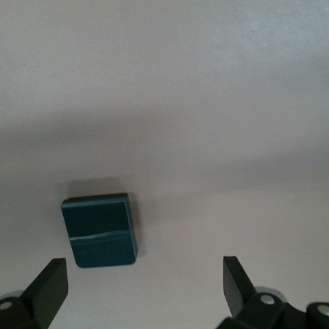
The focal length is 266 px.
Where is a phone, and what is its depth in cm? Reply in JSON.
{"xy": [100, 229], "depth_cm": 28.1}
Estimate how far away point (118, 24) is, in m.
0.238
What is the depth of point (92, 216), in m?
0.276
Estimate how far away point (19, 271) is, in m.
0.326
